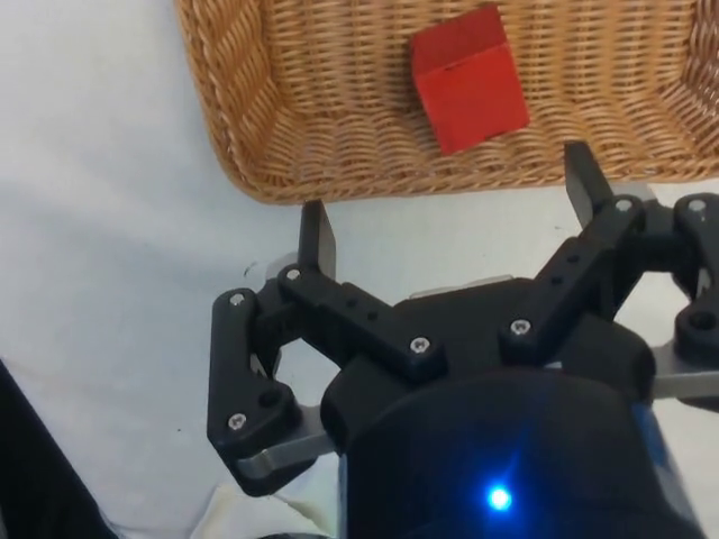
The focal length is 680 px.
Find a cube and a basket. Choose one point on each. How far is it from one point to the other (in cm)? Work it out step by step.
Cube: at (465, 78), depth: about 34.5 cm
Basket: at (316, 117), depth: about 42.0 cm
Difference across the image: about 8.0 cm
Depth difference = 42.0 - 34.5 = 7.5 cm
Total distance = sqrt(difference across the image^2 + depth difference^2) = sqrt(8.0^2 + 7.5^2) = 11.0 cm
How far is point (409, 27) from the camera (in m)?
0.383
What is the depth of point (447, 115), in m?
0.358
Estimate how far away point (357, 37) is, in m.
0.386
